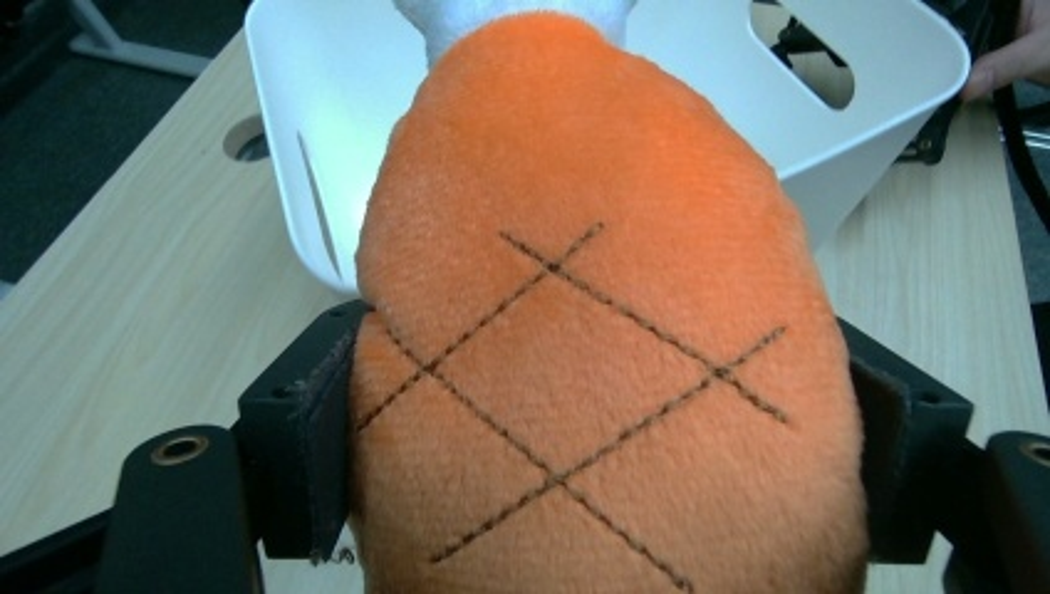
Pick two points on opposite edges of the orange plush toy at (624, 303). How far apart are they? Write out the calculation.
Real size ~ 6.1 cm
Endpoints: (370, 303), (828, 303)
Size in pixels = 828 - 370 = 458 px
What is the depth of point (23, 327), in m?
0.323
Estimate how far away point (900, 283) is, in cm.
31.6
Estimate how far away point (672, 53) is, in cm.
34.1
